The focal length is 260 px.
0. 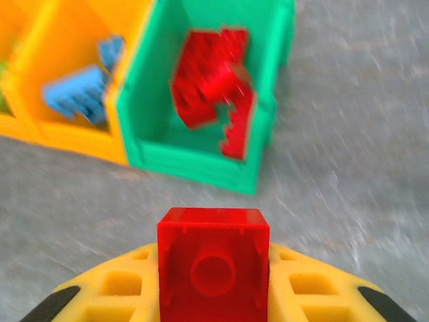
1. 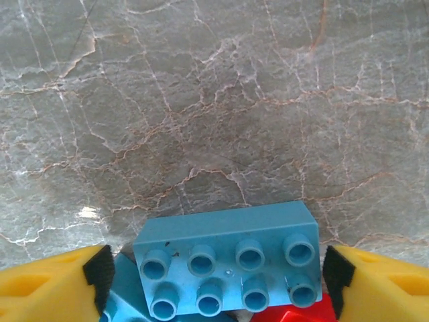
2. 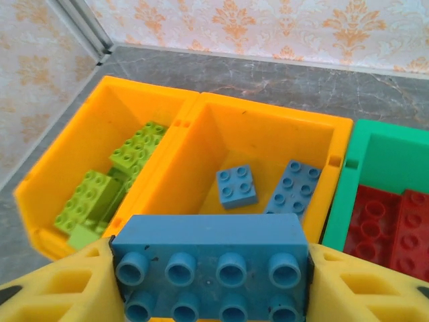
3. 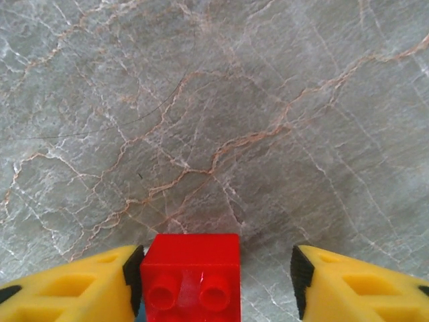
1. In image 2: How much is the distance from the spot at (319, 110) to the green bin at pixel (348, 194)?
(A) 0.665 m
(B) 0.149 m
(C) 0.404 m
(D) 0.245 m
B
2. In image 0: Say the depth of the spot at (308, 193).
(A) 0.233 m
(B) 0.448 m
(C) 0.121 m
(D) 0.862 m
A
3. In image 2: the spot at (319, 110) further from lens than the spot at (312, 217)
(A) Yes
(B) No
A
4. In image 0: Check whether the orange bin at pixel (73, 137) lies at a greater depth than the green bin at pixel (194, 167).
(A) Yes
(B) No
A
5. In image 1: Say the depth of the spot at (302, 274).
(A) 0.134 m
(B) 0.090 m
B
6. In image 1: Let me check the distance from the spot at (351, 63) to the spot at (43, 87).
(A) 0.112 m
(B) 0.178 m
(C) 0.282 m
A
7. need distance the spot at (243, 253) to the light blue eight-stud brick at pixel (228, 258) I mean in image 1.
0.006 m.
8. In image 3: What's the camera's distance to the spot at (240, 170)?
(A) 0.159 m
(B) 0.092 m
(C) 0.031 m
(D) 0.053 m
B
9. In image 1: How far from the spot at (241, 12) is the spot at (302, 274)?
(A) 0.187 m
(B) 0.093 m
B
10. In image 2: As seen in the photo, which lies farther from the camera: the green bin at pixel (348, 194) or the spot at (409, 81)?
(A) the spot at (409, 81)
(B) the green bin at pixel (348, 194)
A
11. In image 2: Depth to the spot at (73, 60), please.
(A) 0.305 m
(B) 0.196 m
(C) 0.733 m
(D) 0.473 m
D
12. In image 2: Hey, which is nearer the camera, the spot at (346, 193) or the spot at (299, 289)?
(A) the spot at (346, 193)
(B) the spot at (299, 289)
B
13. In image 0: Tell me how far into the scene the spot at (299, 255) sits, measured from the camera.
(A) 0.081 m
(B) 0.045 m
A
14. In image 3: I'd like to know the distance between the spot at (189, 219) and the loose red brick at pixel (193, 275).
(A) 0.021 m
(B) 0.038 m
A
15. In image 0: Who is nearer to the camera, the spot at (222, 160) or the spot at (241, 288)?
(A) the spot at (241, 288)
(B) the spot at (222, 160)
A
